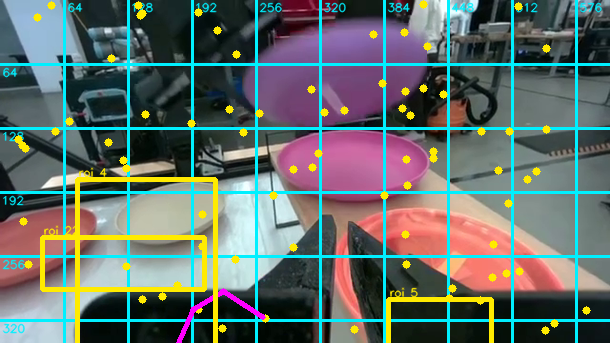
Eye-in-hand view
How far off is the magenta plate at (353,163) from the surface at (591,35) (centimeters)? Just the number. 616.2
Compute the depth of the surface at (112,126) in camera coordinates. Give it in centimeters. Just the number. 243.5
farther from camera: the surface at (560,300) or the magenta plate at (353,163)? magenta plate at (353,163)
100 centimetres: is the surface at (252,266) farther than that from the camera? No.
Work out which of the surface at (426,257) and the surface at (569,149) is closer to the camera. surface at (426,257)
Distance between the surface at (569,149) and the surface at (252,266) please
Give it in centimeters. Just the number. 328.6
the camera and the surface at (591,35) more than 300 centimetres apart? Yes.
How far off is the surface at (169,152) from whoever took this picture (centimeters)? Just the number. 67.9
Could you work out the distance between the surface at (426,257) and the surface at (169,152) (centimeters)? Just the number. 59.7
